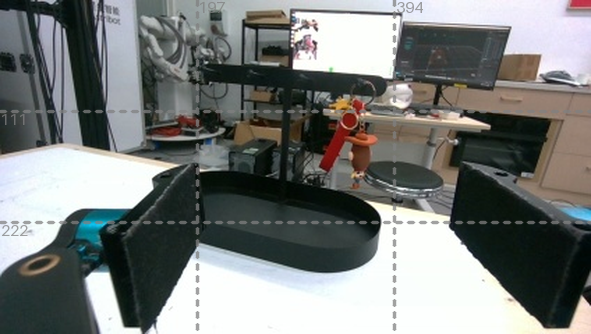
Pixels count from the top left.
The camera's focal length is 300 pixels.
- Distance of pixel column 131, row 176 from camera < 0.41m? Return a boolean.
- False
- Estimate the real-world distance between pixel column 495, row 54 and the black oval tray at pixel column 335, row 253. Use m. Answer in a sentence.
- Going straight from pixel column 495, row 54 to the black oval tray at pixel column 335, row 253 covers 1.73m.
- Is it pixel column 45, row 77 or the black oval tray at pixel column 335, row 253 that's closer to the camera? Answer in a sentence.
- Between the black oval tray at pixel column 335, row 253 and pixel column 45, row 77, the nearer to the camera turns out to be the black oval tray at pixel column 335, row 253.
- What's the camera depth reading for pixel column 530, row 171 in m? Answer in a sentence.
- In this image, the depth of pixel column 530, row 171 is roughly 2.27m.
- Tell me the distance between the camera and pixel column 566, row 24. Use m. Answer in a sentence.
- Relative to the camera, pixel column 566, row 24 sits at a depth of 2.30m.
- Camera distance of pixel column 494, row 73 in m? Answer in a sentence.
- The range from the camera to pixel column 494, row 73 is 1.58m.
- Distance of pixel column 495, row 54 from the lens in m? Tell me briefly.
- Pixel column 495, row 54 lies at roughly 1.56m from the camera.
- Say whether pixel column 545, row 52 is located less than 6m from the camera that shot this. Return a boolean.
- True
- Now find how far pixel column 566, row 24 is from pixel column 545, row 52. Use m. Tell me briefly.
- Straight-line distance, pixel column 545, row 52 to pixel column 566, row 24: 0.21m.
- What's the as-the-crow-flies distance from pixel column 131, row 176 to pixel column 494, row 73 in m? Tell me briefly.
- Straight-line distance, pixel column 131, row 176 to pixel column 494, row 73: 1.77m.
